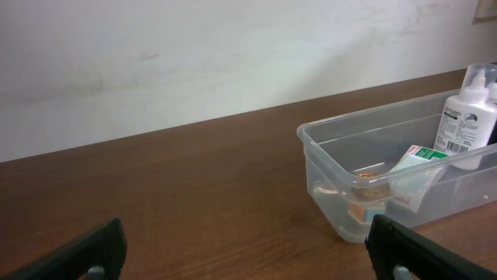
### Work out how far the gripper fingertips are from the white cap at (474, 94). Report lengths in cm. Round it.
Close to 38 centimeters.

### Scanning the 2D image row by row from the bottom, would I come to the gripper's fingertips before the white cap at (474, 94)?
Yes.

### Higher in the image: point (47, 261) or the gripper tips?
In the image, the gripper tips appear higher than point (47, 261).

